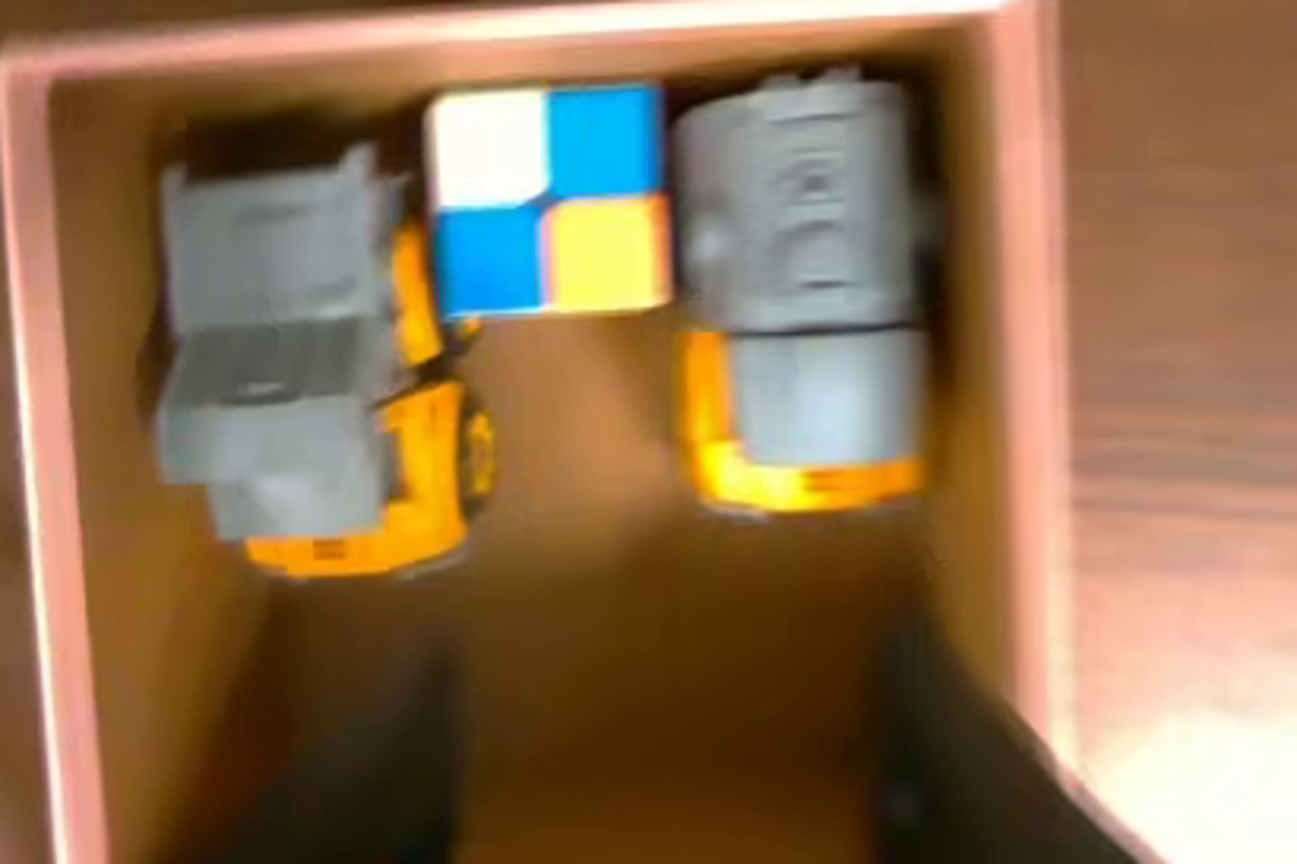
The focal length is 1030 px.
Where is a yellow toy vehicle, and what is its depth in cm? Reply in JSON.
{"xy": [330, 432], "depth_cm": 21.4}
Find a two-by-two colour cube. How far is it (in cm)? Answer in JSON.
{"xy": [548, 153], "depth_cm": 23.3}
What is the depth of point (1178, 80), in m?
0.275
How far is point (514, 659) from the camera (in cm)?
28.9
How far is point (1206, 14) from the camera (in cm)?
27.4
